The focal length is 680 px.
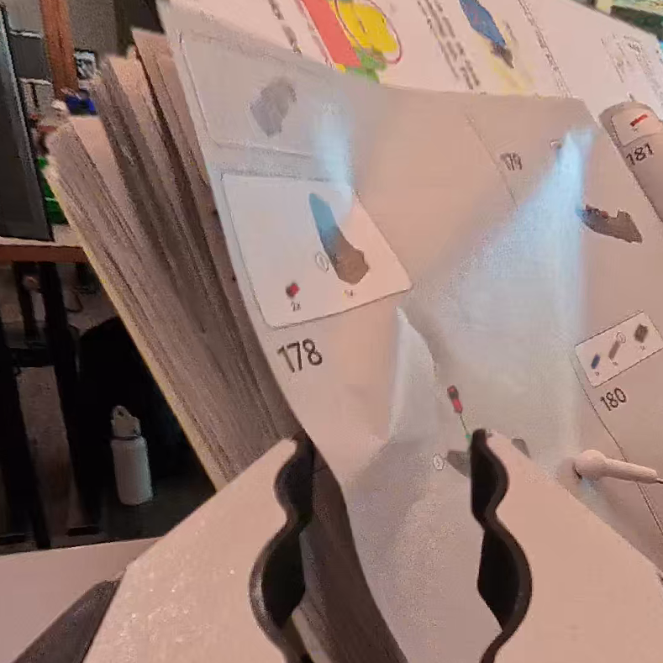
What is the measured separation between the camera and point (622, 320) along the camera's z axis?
26.7 cm

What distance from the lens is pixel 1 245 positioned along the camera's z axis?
1.467 meters

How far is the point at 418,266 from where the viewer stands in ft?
0.661

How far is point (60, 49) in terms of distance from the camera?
554.5cm

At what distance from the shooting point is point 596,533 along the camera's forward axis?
0.094 metres

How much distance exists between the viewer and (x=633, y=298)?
0.277 metres

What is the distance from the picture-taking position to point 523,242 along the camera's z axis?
0.246 m

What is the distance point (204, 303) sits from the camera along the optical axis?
16.3 cm

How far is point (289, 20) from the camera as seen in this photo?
0.839 ft
